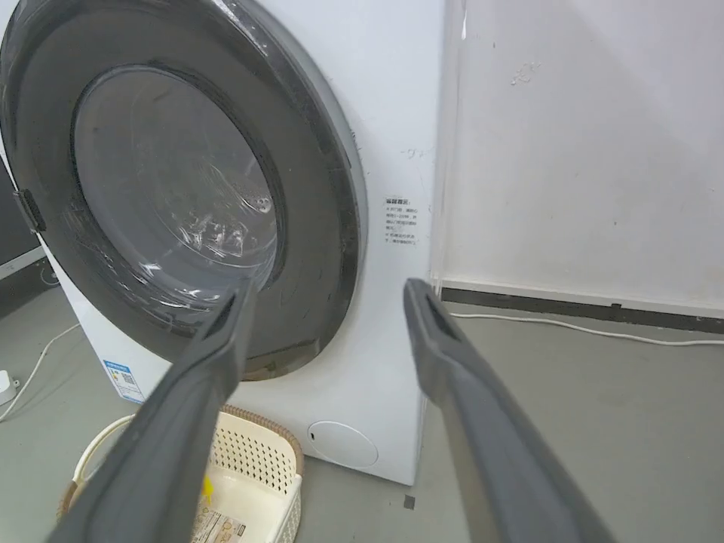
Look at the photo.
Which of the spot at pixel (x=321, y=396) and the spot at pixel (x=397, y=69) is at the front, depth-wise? the spot at pixel (x=397, y=69)
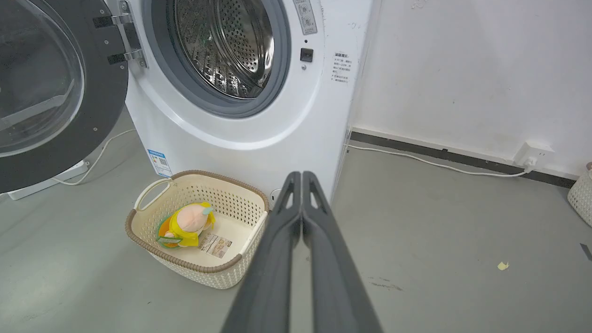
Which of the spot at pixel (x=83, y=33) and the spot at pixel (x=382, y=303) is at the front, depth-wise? the spot at pixel (x=83, y=33)
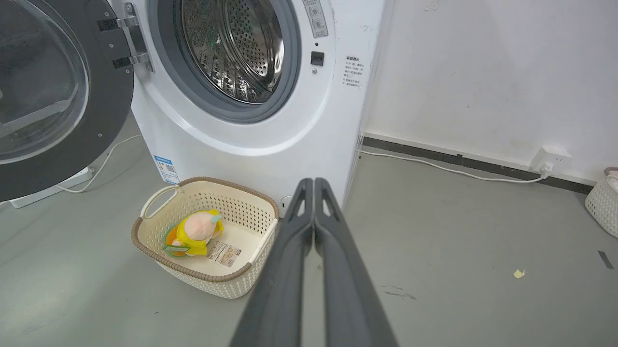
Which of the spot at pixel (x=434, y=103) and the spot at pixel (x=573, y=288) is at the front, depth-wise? the spot at pixel (x=573, y=288)
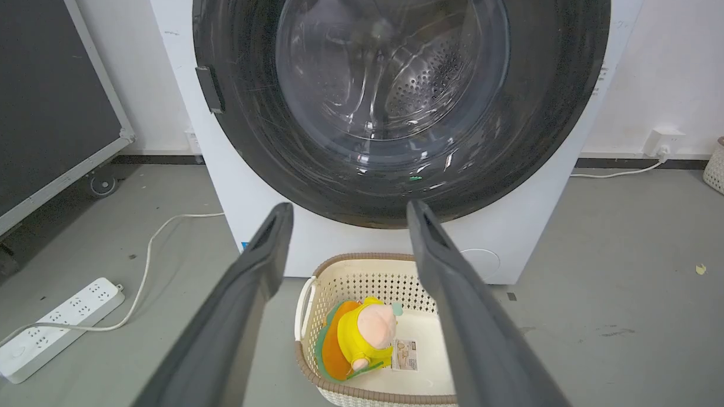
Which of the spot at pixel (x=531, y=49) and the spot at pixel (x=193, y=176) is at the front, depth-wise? the spot at pixel (x=531, y=49)
